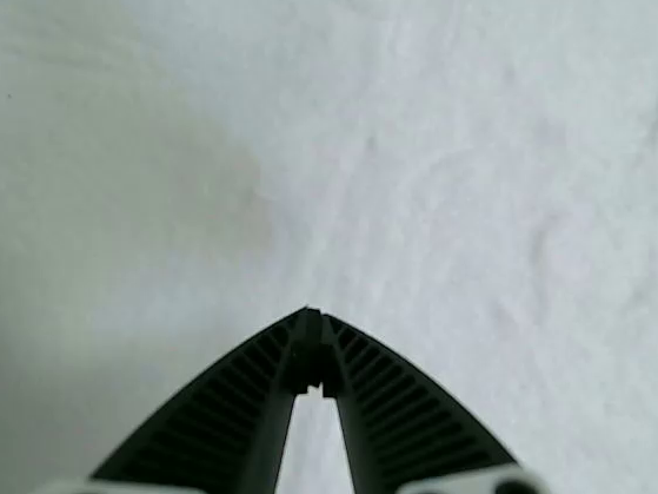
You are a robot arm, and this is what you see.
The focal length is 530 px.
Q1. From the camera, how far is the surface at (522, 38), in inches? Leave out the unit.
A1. 6

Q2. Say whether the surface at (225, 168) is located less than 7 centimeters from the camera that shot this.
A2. No

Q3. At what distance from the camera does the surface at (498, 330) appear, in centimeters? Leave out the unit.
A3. 15

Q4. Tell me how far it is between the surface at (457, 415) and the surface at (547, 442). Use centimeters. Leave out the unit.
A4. 8

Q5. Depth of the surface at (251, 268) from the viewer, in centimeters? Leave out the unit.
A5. 16

